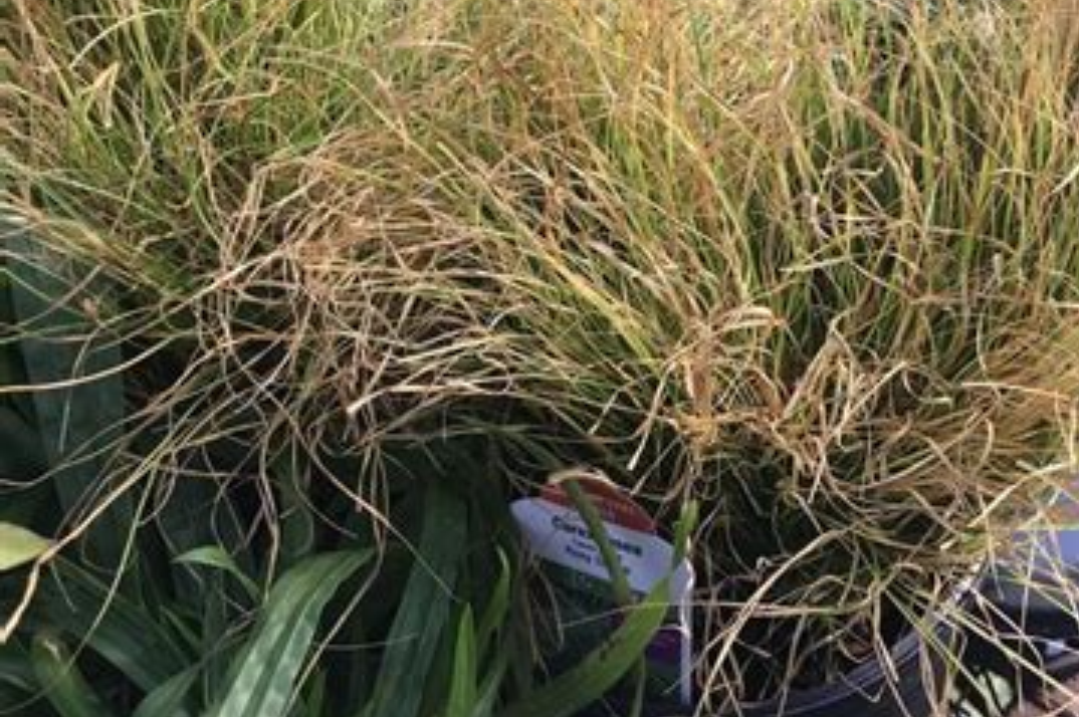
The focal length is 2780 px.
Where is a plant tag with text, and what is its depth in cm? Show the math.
Pixel: (592, 576)
Edges: (544, 486), (688, 700)
Size in pixels = sqrt((688 - 544)^2 + (700 - 486)^2) = 258 px
Real size: about 9.9 cm
Depth = focal length * real size / size in pixels = 2780 * 9.9 / 258 = 106.7 cm
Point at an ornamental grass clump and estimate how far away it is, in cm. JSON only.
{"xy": [782, 236], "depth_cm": 111.7}
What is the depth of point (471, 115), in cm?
111.7
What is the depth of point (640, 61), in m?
1.078
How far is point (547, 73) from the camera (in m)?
1.106
